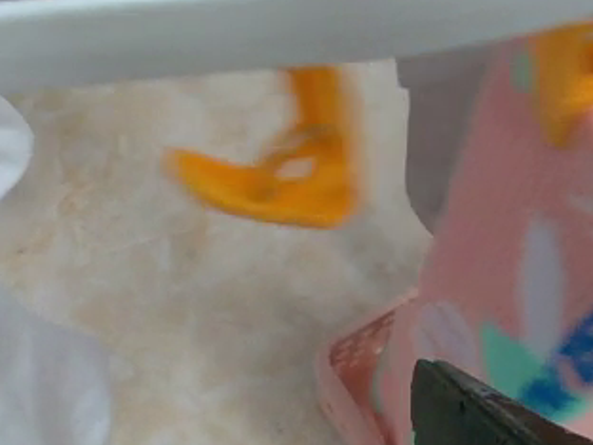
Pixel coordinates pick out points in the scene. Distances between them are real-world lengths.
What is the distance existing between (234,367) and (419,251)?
0.505ft

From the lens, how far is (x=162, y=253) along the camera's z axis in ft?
1.85

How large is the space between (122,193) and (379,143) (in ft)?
0.63

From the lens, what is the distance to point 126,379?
1.704ft

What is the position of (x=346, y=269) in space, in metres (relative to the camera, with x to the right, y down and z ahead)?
(0.032, 0.033, 0.575)

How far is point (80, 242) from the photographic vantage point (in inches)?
22.13

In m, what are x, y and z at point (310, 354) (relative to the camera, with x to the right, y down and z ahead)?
(0.007, 0.087, 0.542)

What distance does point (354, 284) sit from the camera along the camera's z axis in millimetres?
570

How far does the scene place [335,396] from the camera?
1.460 ft

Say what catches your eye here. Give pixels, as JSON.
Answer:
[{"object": "pink spotted sock", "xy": [571, 293]}]

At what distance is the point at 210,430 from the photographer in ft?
1.67

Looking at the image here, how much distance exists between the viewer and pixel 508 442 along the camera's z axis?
10.9 cm

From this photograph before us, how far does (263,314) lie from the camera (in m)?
0.55
